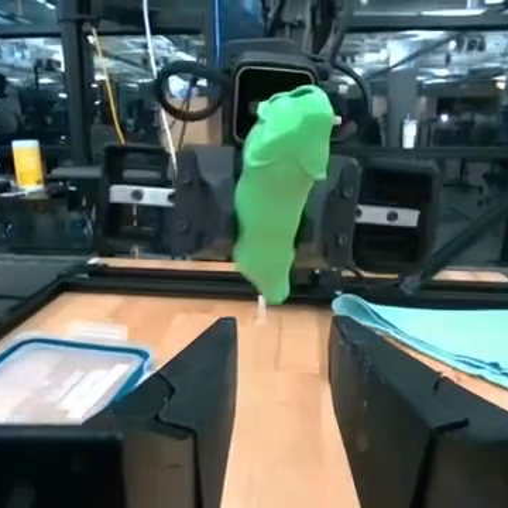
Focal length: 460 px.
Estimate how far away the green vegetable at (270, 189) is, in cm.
15.8
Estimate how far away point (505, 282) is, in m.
0.676
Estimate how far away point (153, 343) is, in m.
0.544
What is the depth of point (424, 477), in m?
0.061
